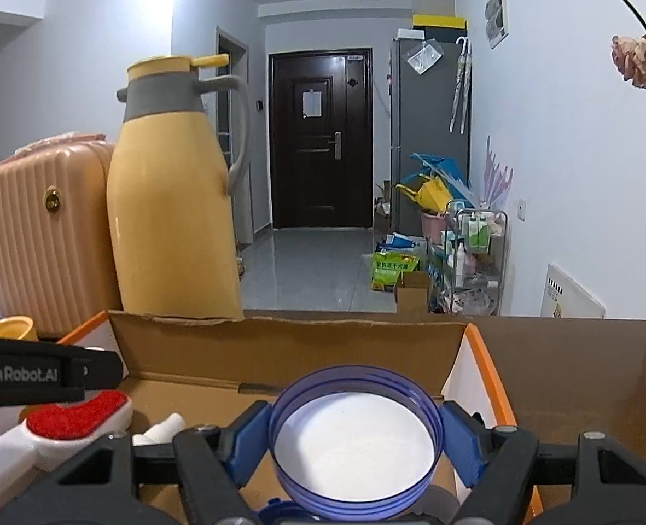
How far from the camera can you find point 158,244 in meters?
0.382

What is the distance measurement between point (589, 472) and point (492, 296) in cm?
201.9

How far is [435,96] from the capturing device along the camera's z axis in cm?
265.0

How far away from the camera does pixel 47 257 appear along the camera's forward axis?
39.5 cm

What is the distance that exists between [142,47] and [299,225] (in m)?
2.832

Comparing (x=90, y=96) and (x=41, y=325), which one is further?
(x=90, y=96)

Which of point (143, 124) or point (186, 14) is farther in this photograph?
point (186, 14)

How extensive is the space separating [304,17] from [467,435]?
4.940m

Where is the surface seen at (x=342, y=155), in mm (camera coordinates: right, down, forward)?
(201, -1218, 4498)

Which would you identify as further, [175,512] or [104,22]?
[104,22]

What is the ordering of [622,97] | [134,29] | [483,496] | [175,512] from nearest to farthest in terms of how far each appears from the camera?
[483,496] → [175,512] → [622,97] → [134,29]

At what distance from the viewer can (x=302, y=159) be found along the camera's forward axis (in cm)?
458.6

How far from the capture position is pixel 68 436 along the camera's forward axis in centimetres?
18.6

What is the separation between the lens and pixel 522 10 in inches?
54.12

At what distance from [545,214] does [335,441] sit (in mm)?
1486

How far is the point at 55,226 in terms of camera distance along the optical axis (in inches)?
15.08

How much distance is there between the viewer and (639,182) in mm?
729

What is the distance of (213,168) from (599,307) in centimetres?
99.7

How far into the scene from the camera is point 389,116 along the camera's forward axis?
430.9cm

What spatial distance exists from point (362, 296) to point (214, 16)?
2.682m

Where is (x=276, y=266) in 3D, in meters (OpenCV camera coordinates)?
(-0.403, 0.028, 3.529)

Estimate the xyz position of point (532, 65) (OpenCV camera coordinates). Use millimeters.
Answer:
(828, -841, 1375)

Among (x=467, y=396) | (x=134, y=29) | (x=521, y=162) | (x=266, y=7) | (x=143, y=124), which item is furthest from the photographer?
(x=266, y=7)
